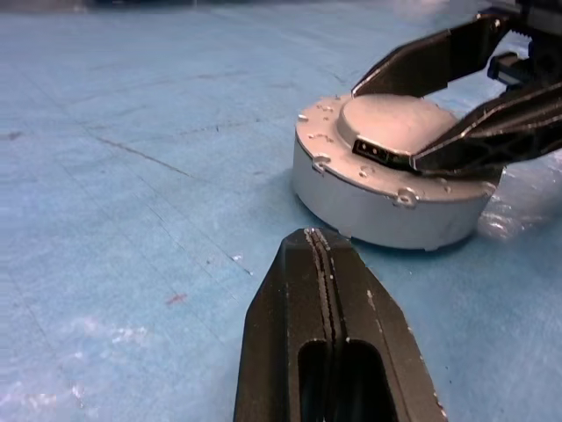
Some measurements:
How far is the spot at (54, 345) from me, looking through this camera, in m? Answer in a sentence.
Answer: From the lens, the spot at (54, 345) is about 0.111 m away.
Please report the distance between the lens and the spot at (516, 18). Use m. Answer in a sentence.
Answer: The camera sees the spot at (516, 18) at a depth of 0.159 m.
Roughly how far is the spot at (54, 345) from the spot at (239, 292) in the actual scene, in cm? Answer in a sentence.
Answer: In the real scene, the spot at (54, 345) and the spot at (239, 292) are separated by 6.4 cm, point to point.
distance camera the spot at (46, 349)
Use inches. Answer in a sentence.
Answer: The camera sees the spot at (46, 349) at a depth of 4.3 in.
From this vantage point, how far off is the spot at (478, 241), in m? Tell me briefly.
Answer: The spot at (478, 241) is at a depth of 0.173 m.
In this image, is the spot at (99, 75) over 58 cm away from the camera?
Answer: no
